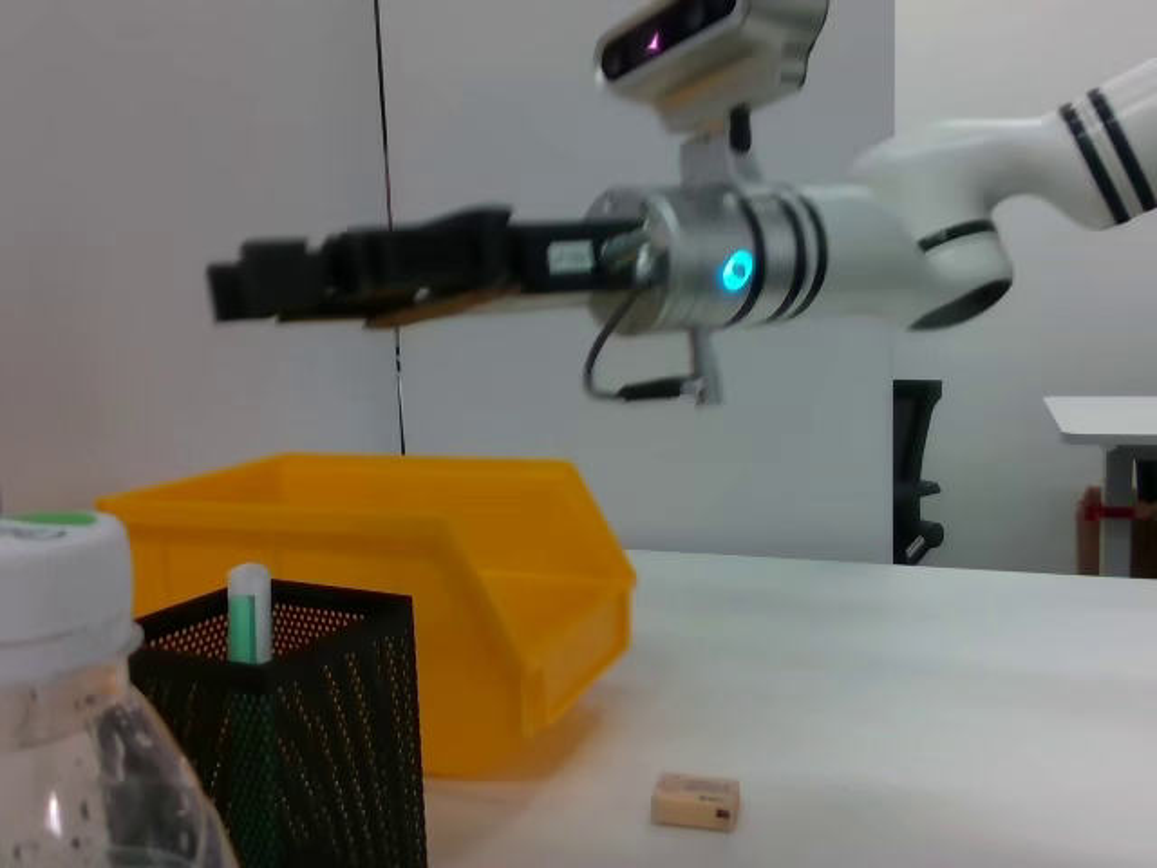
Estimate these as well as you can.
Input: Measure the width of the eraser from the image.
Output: 2.0 centimeters.
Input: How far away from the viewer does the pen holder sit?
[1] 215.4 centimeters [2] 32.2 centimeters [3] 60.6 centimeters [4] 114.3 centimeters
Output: 2
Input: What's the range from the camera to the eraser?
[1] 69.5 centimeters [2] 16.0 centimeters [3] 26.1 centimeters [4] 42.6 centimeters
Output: 4
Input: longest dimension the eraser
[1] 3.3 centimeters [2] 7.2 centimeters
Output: 1
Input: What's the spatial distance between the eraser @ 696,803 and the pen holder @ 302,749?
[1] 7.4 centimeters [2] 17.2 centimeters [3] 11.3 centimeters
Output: 2
